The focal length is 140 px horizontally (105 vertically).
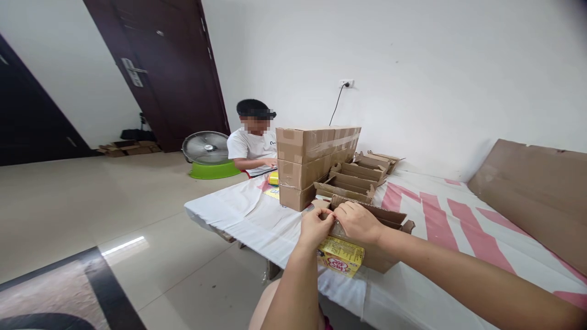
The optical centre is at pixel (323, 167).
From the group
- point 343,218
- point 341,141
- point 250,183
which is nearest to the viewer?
point 343,218

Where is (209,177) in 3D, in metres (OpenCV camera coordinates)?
(-1.423, 0.171, 1.788)

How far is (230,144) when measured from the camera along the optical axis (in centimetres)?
97.8

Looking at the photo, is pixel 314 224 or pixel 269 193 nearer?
pixel 314 224

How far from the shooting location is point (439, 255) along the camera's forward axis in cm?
22.7

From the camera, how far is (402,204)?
730 mm

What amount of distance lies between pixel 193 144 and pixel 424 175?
246.4 cm

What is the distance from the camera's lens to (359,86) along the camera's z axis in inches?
46.83

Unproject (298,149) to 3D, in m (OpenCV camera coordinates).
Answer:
(-0.081, -0.073, 0.452)

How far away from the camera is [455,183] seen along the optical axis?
1115 millimetres

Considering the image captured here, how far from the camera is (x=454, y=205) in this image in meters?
0.77

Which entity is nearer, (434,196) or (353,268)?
(353,268)

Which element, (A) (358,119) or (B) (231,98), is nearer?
(A) (358,119)

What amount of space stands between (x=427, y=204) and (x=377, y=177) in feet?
1.10

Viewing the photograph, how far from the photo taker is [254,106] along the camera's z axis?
95.6 cm

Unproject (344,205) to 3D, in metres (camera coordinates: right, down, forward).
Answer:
(0.050, 0.123, 0.347)

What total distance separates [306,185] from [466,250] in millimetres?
628

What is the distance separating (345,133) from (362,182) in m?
0.33

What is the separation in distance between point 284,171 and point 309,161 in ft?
0.35

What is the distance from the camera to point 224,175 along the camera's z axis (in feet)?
5.65

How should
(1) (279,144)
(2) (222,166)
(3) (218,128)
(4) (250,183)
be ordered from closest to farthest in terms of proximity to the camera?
(1) (279,144), (4) (250,183), (2) (222,166), (3) (218,128)

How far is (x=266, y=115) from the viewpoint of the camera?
98.9 cm

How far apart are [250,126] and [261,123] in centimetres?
8.0
